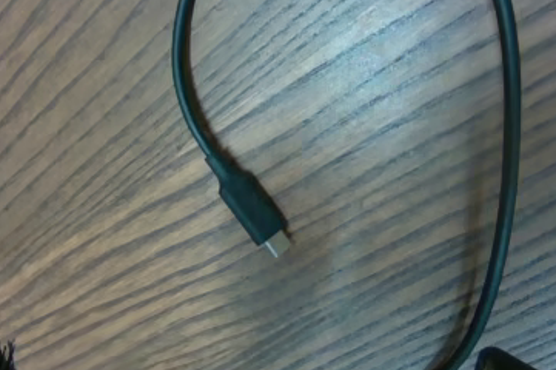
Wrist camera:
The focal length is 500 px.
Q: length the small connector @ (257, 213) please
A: 3.8 cm
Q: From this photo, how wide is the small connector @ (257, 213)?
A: 1.3 cm
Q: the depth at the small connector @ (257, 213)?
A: 17.0 cm
